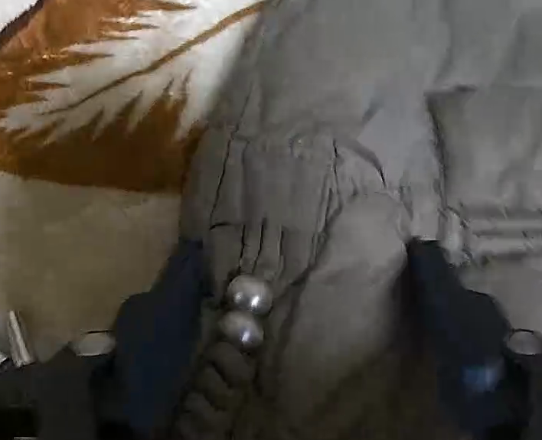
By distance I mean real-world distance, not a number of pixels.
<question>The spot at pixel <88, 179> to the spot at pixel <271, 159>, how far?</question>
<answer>6.3 centimeters</answer>
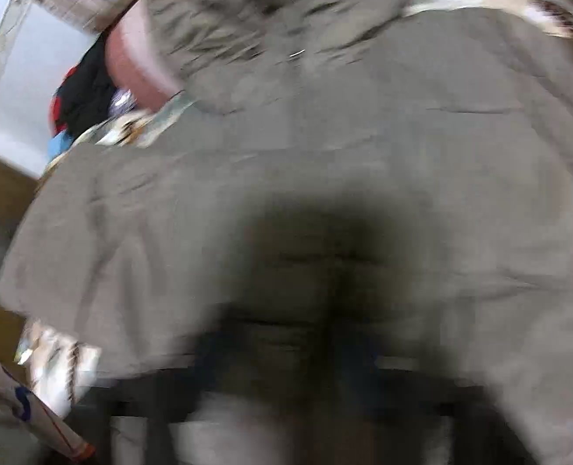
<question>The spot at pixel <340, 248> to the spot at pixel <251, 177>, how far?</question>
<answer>7.5 centimeters</answer>
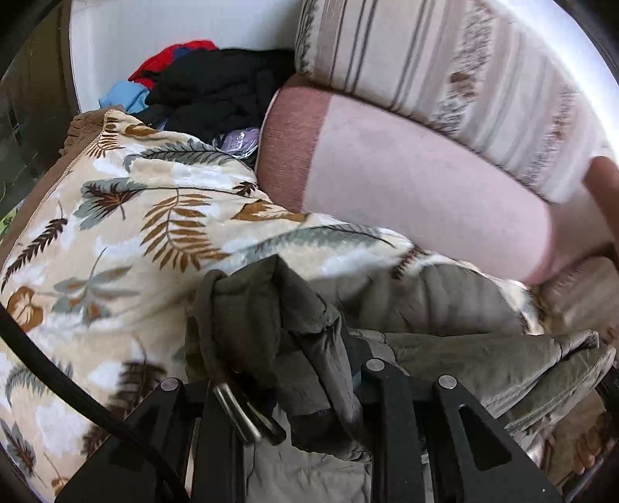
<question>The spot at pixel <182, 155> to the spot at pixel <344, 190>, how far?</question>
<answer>29.6 centimeters</answer>
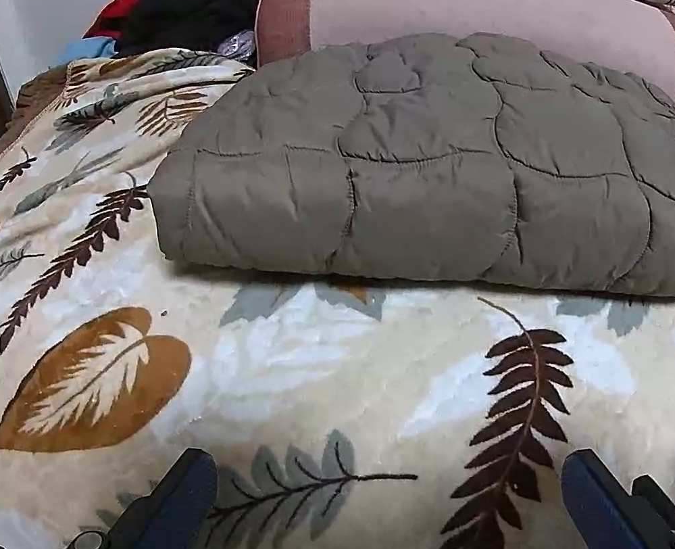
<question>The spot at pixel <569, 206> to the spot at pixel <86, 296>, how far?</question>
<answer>35.9 centimeters</answer>
